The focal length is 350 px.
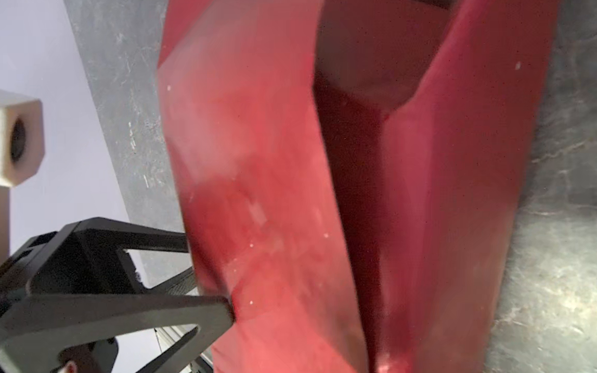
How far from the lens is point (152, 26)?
1.157 ft

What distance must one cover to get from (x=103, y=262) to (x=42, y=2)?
0.54 meters

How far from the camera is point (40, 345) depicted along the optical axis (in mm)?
138

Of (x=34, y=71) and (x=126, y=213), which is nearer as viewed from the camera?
(x=34, y=71)

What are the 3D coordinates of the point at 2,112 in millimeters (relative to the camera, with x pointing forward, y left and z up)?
(140, 102, 23)

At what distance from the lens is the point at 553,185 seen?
0.11 m

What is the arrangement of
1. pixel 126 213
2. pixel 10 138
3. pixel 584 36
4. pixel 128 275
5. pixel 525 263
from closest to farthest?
pixel 584 36, pixel 525 263, pixel 10 138, pixel 128 275, pixel 126 213

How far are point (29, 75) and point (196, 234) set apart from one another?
56.3cm

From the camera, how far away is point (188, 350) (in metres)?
0.16

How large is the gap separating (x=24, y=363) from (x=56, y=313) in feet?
0.06

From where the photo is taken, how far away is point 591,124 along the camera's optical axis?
3.95 inches

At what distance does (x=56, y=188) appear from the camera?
0.62 metres

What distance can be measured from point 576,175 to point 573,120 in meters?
0.02

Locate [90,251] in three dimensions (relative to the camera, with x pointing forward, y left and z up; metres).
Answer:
(0.210, 0.114, -0.035)

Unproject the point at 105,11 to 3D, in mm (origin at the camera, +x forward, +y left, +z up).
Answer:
(443, 210, 180)

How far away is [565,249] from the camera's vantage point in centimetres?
11.2

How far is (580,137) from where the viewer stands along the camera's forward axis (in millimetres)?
103

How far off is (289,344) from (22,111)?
0.13m

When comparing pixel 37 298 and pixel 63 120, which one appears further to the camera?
pixel 63 120

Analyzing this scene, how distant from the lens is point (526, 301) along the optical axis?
0.13 metres

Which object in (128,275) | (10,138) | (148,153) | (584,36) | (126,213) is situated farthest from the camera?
(126,213)

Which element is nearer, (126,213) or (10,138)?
(10,138)

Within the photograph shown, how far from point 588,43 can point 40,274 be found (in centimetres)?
22.6
